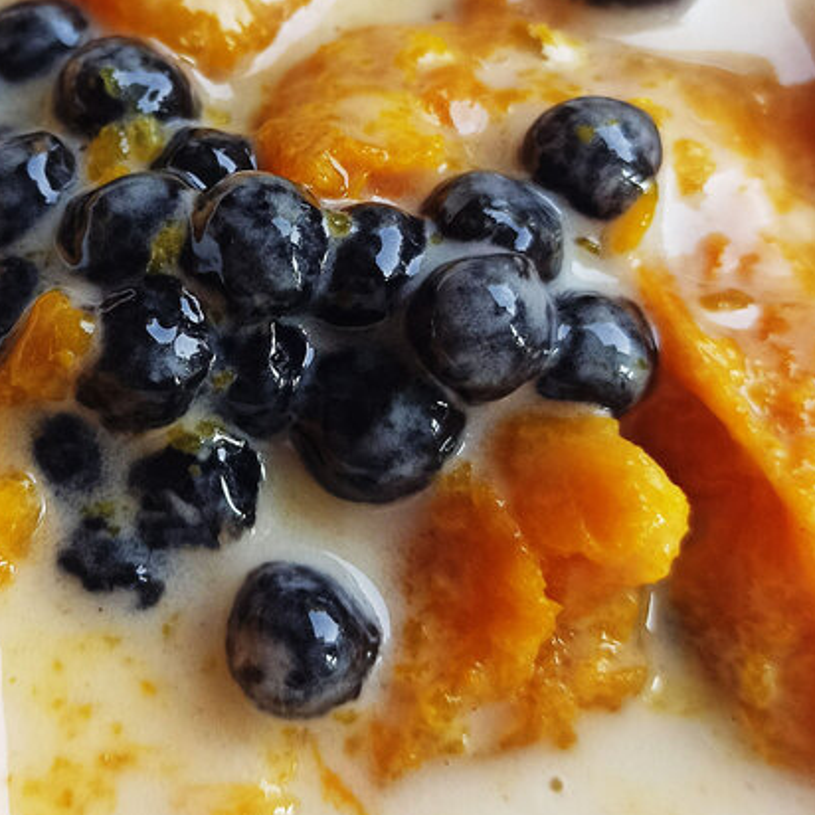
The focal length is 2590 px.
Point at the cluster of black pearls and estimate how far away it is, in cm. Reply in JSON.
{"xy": [226, 313], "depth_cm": 19.6}
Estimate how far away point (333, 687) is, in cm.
19.7
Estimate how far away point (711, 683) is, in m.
0.205
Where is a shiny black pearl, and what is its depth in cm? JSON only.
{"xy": [147, 355], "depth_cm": 19.1}
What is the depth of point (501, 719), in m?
0.203
